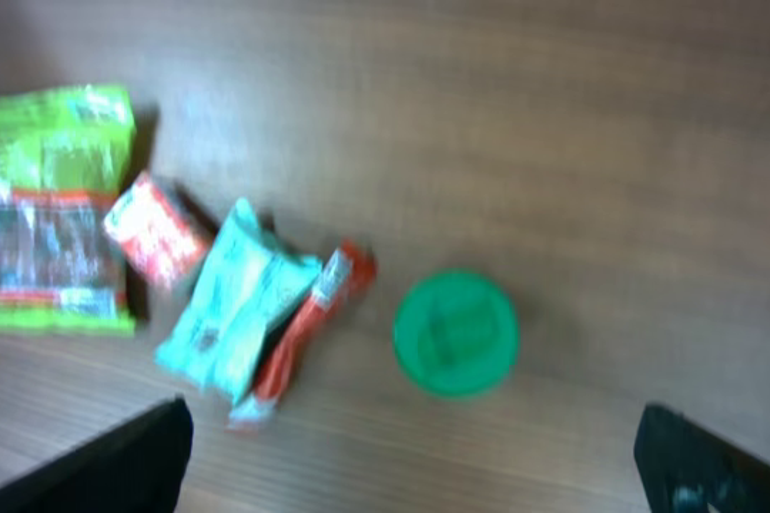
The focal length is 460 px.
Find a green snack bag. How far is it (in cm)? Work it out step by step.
Location: (49, 140)
Edge pixels: (47, 91), (47, 329)
Apparent span = 329 − 91 = 238 px
Physical span ≈ 17.8 cm
Depth = focal length × physical span ÷ apparent span = 460 × 17.8 ÷ 238 = 34.4 cm
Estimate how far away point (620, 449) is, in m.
0.31
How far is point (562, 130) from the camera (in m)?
0.31
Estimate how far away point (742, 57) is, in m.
0.30
